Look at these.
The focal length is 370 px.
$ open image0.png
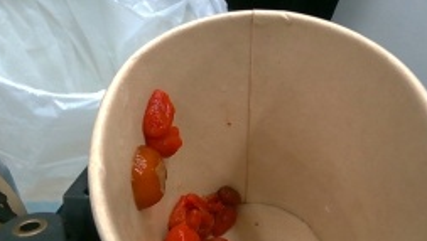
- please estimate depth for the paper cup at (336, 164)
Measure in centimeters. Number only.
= 12.2
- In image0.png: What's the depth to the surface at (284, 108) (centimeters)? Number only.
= 12.8
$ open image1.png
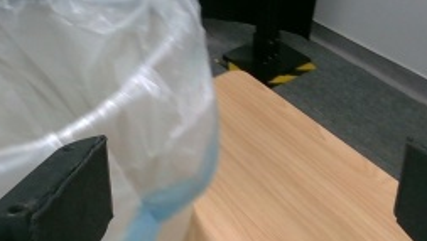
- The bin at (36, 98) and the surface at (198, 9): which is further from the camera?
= bin at (36, 98)
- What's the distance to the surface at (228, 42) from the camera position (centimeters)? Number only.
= 183.8
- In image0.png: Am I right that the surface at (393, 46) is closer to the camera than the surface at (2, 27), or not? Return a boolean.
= false
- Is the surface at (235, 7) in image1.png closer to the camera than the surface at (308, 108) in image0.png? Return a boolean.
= false
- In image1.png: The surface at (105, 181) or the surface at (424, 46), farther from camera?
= surface at (424, 46)
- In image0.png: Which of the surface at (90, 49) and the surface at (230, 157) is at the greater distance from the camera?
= surface at (90, 49)
